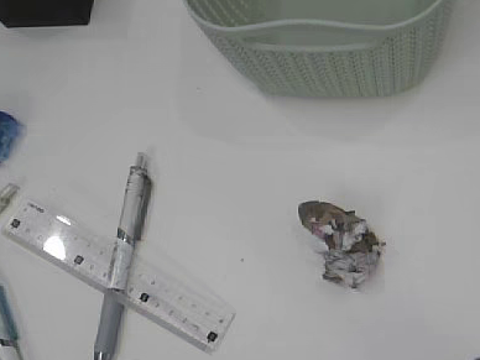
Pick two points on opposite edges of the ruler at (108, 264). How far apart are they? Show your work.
Physical span ≈ 16.0 cm
Opposite edges: (17, 212), (225, 331)
Apparent span = sqrt((225 - 17)^2 + (331 - 212)^2) = 240 px
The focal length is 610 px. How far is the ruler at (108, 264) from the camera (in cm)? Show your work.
Distance from the camera = focal length * physical span / apparent span = 610 * 16.0 / 240 = 40.7 cm
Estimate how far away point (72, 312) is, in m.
0.396
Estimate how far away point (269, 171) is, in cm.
39.6
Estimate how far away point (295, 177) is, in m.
0.391
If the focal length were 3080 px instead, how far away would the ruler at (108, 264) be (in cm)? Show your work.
Distance from the camera = focal length * physical span / apparent span = 3080 * 16.0 / 240 = 205.3 cm
